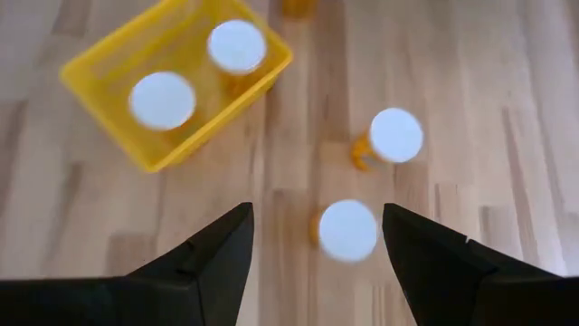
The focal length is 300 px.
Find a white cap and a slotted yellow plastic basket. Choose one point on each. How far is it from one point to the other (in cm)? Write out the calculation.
White cap: pixel (161, 100), depth ≈ 21.7 cm
Slotted yellow plastic basket: pixel (159, 43), depth ≈ 27.7 cm
Offset in the image plane ≈ 7.3 cm
Depth offset = 27.7 − 21.7 = 6.0 cm
Total distance = √(offset in the image plane² + depth offset²) = √(7.3² + 6.0²) = 9.4 cm
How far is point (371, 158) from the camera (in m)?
0.272
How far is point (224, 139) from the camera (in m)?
0.285
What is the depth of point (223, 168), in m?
0.279
